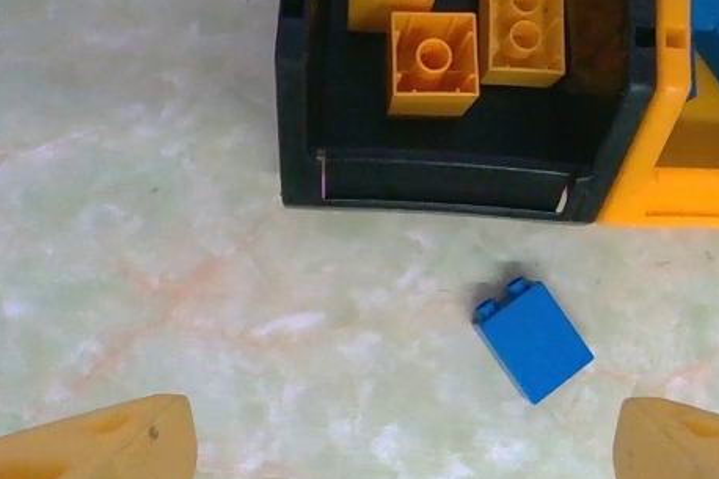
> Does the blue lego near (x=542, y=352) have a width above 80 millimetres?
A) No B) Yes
A) No
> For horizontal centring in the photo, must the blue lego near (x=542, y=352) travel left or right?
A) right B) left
B) left
